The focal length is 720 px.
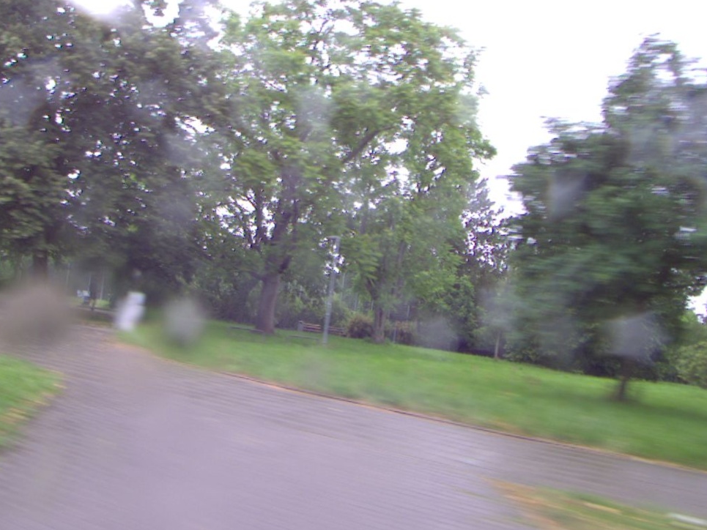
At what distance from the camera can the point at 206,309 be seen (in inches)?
1822

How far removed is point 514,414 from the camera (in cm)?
960

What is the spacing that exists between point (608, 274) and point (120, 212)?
15.7 meters

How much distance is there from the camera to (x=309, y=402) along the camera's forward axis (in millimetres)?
9841

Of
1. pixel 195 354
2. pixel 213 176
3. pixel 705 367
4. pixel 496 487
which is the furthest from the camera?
pixel 705 367

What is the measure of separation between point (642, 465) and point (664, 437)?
1.51 metres

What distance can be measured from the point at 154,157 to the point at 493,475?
1987 cm

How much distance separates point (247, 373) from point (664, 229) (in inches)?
283

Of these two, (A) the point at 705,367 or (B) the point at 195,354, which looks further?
(A) the point at 705,367

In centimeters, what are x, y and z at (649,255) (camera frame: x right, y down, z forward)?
(496, -12, 1302)

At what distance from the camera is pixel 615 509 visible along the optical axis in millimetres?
5836

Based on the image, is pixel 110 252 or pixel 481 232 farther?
pixel 481 232

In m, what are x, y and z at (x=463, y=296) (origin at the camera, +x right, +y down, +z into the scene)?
(9.26, 2.78, 63.71)

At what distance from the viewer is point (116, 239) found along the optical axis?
2368 cm

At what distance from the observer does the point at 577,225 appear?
13.6 m

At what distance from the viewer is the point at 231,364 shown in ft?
41.6

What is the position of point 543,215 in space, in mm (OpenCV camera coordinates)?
(3987, -969, 16131)

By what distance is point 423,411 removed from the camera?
385 inches

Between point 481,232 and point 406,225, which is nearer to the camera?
point 406,225

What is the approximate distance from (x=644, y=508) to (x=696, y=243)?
7129 mm

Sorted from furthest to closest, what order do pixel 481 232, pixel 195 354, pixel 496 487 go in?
pixel 481 232 > pixel 195 354 > pixel 496 487

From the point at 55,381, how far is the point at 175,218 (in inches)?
834

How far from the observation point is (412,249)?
45467 mm
